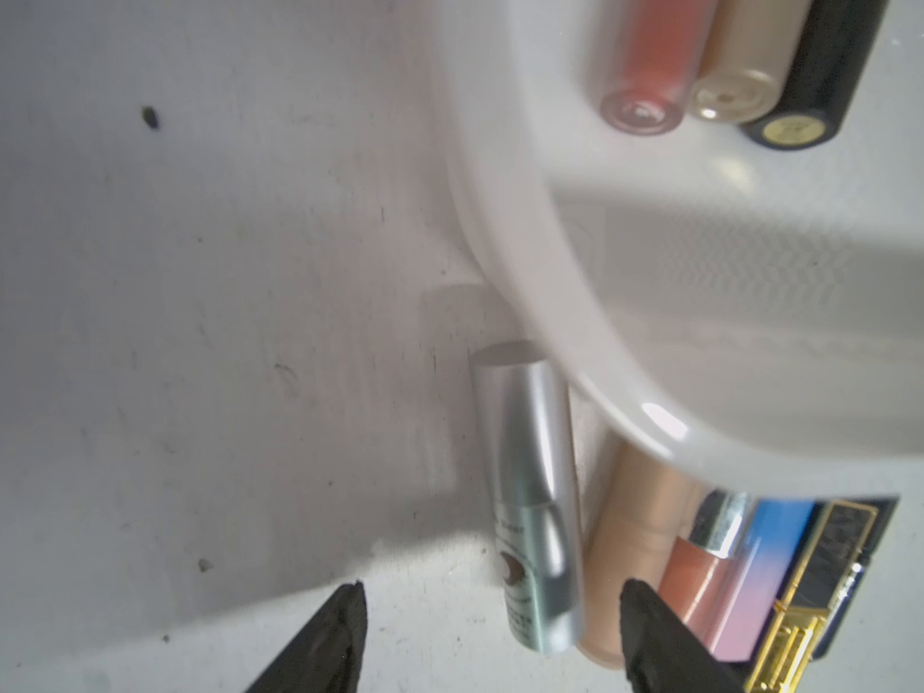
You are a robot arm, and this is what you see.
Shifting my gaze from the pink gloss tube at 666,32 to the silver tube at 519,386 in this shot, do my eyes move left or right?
left
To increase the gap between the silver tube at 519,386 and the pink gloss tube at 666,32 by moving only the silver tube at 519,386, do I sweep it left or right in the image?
left
